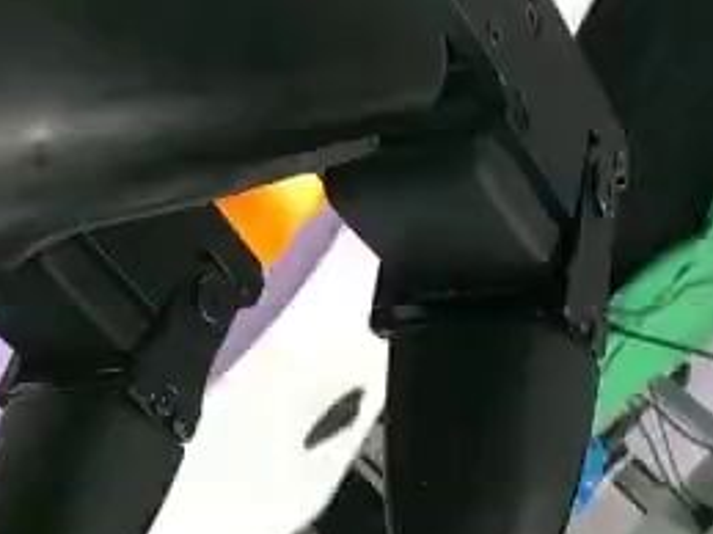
What's the distance between the spot at pixel 290,521 and the spot at pixel 664,205 (millimetres)? Number only.
=> 388
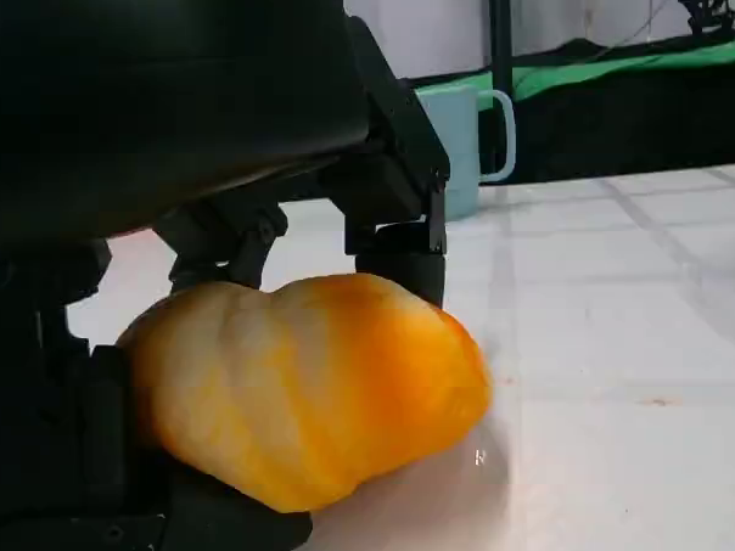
What's the distance between the spot at pixel 550,322 and the spot at pixel 531,523 (millimetres)? Number only.
=> 104
